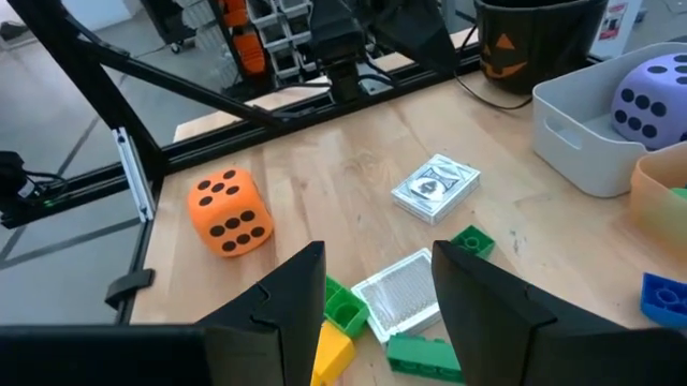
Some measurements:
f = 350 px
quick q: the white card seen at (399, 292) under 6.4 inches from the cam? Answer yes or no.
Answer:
No
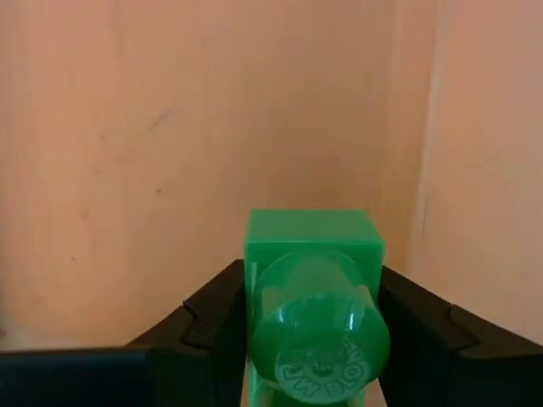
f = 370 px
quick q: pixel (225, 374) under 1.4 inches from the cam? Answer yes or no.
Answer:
No
